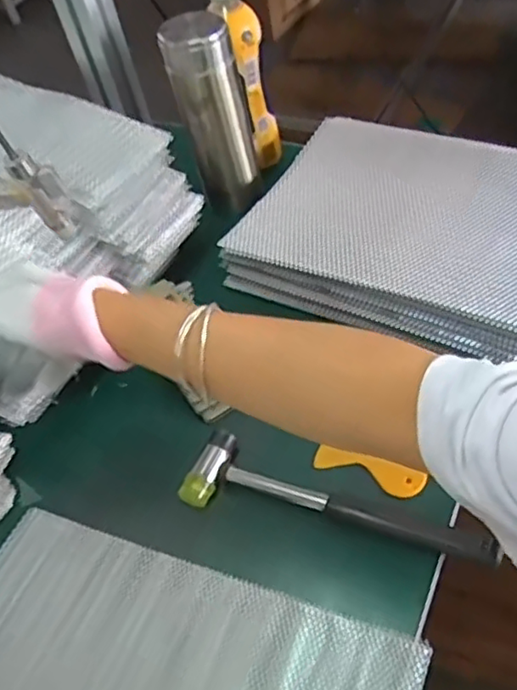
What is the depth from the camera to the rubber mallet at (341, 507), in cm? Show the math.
Edge pixels: (178, 490), (502, 554)
Physical size parallel to the image plane: about 25.3 cm
Size in pixels = sqrt((502 - 178)^2 + (554 - 490)^2) = 330 px
Focal length: about 640 px
Depth = focal length * physical size / size in pixels = 640 * 25.3 / 330 = 49.1 cm
